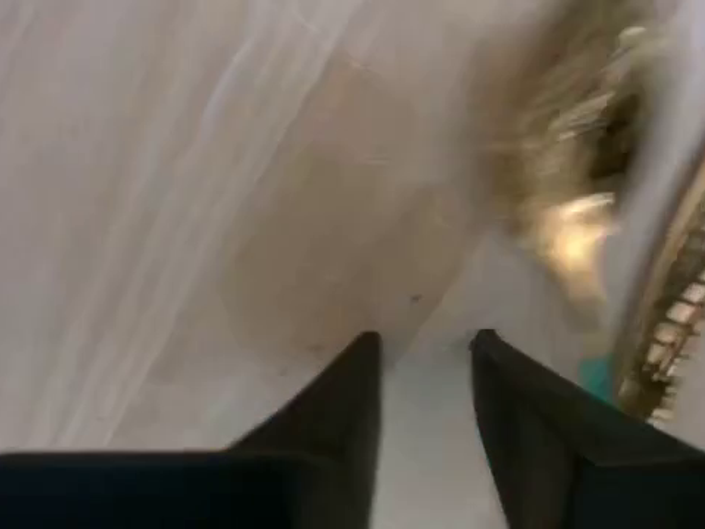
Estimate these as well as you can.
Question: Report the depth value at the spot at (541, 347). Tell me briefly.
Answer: Depth: 0.111 m.

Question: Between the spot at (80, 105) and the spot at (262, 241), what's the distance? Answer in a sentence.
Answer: The distance is about 0.041 m.

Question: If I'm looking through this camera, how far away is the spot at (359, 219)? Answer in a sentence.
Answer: It's 0.099 m away.

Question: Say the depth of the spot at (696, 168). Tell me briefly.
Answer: 0.102 m.

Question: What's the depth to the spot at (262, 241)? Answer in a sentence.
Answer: I'd estimate 0.099 m.

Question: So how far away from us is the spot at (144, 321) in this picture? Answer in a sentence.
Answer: I'd estimate 0.101 m.

